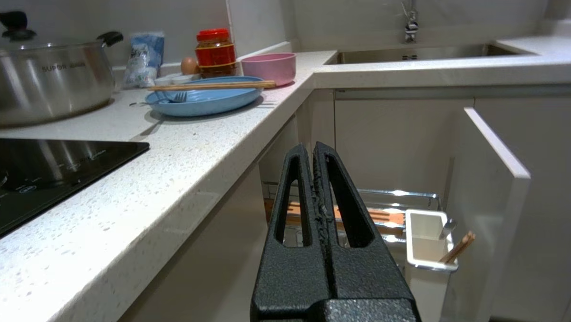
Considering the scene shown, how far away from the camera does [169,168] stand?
30.3 cm

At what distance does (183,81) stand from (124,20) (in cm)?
29.2

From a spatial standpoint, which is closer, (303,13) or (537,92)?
(537,92)

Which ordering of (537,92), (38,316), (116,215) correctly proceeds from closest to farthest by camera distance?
(38,316) < (116,215) < (537,92)

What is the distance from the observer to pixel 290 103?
1.812 ft

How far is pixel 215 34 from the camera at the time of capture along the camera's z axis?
2.215ft

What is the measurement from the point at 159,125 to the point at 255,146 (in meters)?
0.153

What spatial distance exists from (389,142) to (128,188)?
64.9 centimetres

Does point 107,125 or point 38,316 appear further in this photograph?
point 107,125

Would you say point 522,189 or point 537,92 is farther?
point 537,92

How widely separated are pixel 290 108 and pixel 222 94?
0.410 feet

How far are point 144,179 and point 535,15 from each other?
4.755ft

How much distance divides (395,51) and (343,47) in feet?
0.828

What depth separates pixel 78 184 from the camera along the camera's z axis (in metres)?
0.279

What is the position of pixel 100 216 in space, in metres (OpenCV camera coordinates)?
(-0.141, 0.043, 0.232)

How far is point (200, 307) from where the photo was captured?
1.158 feet

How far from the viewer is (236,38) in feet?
2.545

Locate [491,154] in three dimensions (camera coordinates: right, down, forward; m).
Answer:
(0.310, -0.010, 0.464)

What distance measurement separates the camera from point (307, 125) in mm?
782

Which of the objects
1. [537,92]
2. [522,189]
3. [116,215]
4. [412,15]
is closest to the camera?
[116,215]

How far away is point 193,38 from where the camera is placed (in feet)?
2.600

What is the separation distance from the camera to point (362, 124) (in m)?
0.776

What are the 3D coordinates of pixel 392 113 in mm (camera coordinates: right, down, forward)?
(255, -113, 742)
